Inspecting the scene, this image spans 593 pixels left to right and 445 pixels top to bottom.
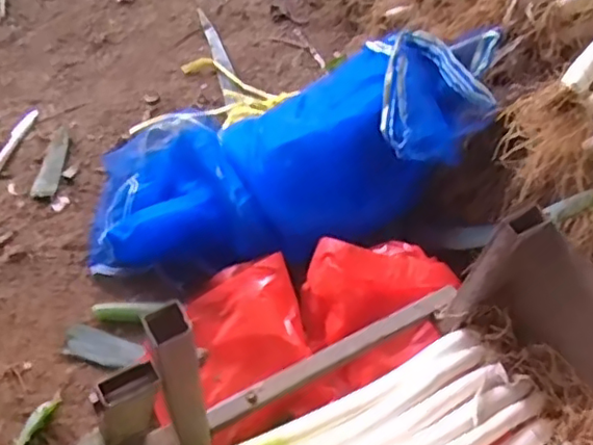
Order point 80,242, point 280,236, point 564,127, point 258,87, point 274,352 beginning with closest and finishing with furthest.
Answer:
1. point 564,127
2. point 274,352
3. point 280,236
4. point 80,242
5. point 258,87

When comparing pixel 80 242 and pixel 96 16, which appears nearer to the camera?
pixel 80 242

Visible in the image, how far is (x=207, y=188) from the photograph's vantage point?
83.8cm

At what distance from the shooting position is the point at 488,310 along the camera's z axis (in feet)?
2.06

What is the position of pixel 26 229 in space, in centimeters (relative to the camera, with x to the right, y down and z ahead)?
(-38.2, 1.0, 89.8)

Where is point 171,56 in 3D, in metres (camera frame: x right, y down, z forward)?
(-0.212, -0.281, 1.072)

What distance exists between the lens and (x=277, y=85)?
40.96 inches

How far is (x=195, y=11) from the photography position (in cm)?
111.5

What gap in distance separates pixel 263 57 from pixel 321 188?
33.3 cm

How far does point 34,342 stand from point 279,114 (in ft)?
1.46

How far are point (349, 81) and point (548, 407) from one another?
48.2 cm

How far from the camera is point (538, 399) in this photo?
60.8cm

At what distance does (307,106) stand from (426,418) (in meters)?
0.46

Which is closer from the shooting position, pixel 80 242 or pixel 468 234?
pixel 468 234

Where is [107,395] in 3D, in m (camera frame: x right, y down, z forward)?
(-0.122, 0.112, 0.411)

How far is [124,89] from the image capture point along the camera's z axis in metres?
1.04

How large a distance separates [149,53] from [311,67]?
0.28 meters

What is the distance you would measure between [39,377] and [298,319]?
1.081ft

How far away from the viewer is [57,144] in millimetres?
971

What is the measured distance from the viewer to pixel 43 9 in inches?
44.11

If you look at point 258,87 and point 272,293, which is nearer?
point 272,293

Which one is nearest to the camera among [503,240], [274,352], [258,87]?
[503,240]

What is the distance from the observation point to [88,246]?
885 mm
